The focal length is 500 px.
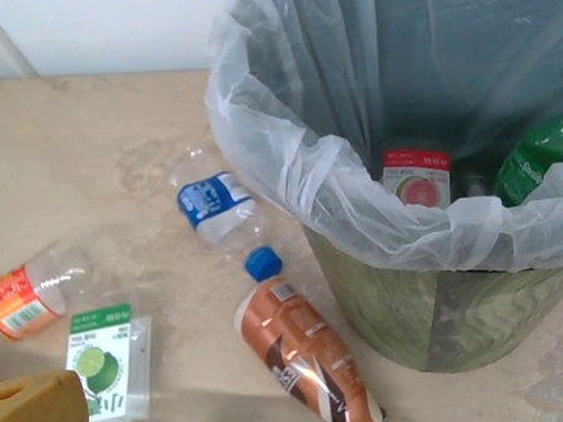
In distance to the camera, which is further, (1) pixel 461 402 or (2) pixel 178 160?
(2) pixel 178 160

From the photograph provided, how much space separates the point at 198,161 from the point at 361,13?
0.846ft

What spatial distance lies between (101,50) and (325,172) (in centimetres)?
59.2

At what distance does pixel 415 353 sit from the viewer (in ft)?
1.144

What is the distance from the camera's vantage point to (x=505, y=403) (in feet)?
1.209

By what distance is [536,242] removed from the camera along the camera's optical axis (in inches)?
6.20

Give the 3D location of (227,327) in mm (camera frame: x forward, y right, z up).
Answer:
(452, -47, -103)

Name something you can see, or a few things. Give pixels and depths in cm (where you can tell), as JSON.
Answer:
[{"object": "orange-label bottle", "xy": [14, 302], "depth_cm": 44.5}, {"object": "lime-label bottle", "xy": [98, 365], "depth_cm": 41.2}, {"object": "clear bag", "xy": [293, 103]}, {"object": "bin", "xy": [434, 320], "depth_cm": 27.1}]

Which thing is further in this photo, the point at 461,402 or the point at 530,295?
the point at 461,402

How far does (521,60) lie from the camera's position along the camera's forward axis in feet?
1.065

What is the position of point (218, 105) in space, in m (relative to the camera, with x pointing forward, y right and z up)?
(0.220, -0.027, 0.045)

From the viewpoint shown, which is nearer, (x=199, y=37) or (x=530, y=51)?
(x=530, y=51)

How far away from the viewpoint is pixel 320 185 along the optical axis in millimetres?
188

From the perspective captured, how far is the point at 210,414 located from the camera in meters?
0.413

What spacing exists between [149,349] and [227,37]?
29.7cm

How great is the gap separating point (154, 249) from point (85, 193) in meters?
0.121

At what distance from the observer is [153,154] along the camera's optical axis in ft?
1.920

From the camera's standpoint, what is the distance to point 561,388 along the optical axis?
36.6 cm
